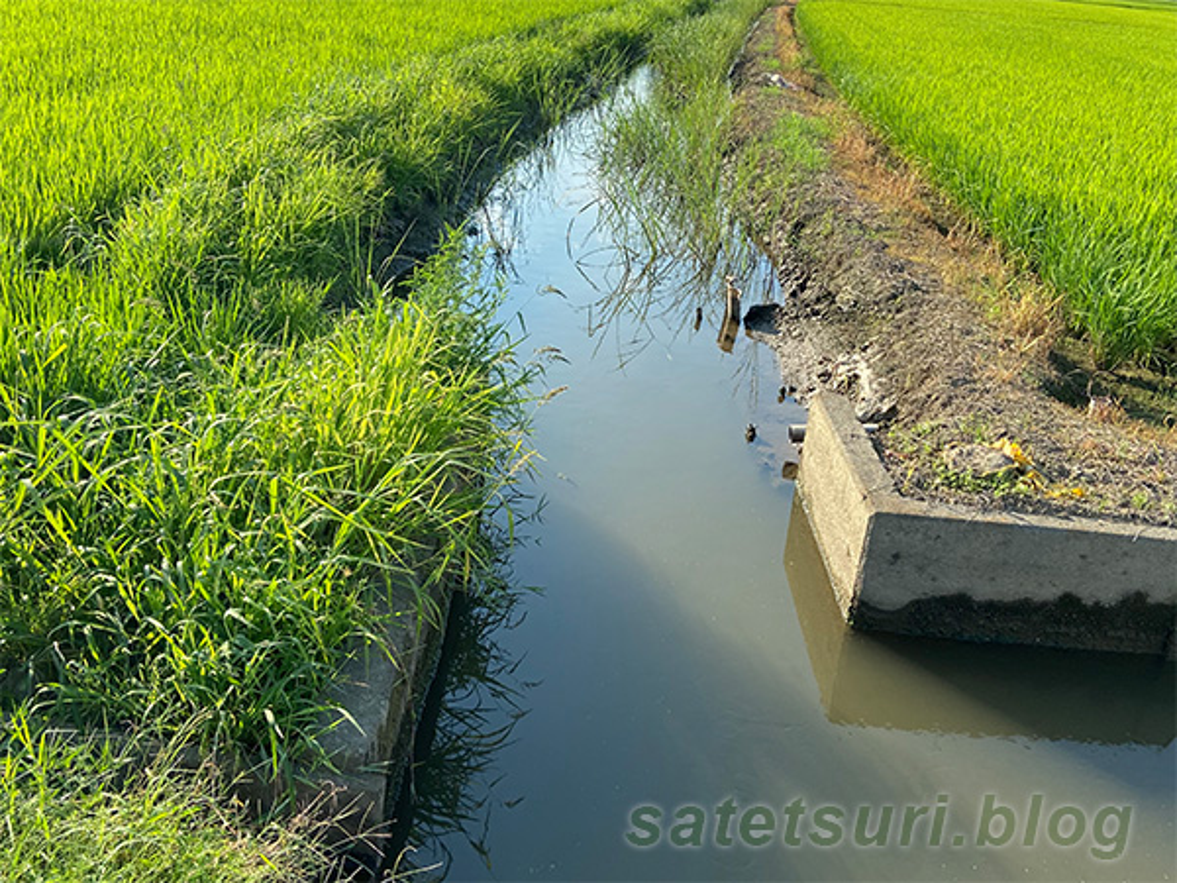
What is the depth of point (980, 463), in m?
3.00
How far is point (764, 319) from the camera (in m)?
5.34
